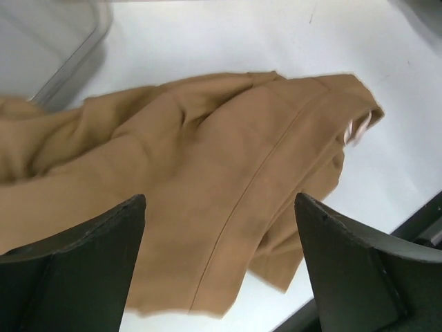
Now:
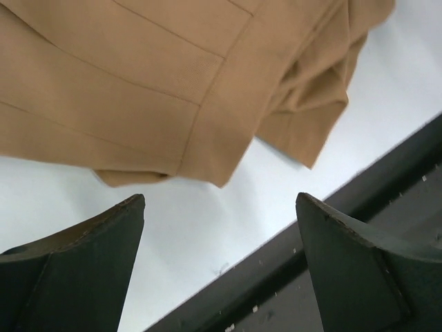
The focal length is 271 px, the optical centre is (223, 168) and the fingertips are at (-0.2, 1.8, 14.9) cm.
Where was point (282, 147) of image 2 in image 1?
[263, 274]
